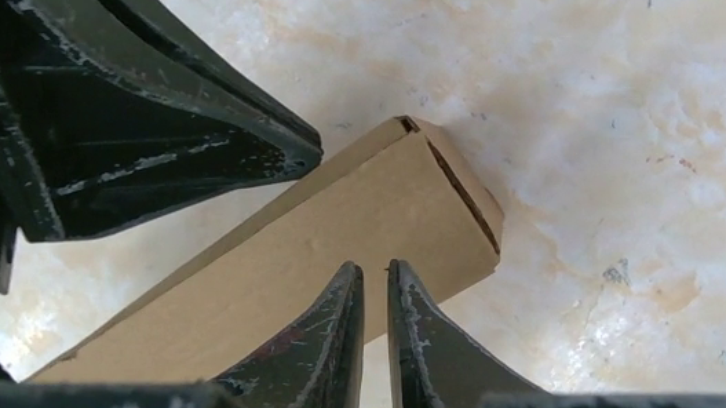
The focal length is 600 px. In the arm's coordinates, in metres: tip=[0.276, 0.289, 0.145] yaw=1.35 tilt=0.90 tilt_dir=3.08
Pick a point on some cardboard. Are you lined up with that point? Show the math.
Cardboard: at (393, 203)
Going straight down, the gripper lands at: (394, 261)
Offset right in the image ~ 0.000 m
Offset up in the image ~ 0.017 m
Image right, in the arm's axes = (cos(yaw), sin(yaw)) = (cos(1.35), sin(1.35)) = (0.219, 0.976)
Image up, in the arm's axes = (-sin(yaw), cos(yaw)) = (-0.976, 0.219)
Move = offset right * image right + offset up * image up = 0.000 * (0.219, 0.976) + 0.017 * (-0.976, 0.219) = (-0.017, 0.004) m
Goal = tip + move = (0.276, 0.289) + (-0.017, 0.004) = (0.259, 0.293) m
Distance to move = sqrt((-0.017)**2 + 0.004**2) = 0.017 m
Lined up (within 0.02 m)? 0.017 < 0.02, so yes
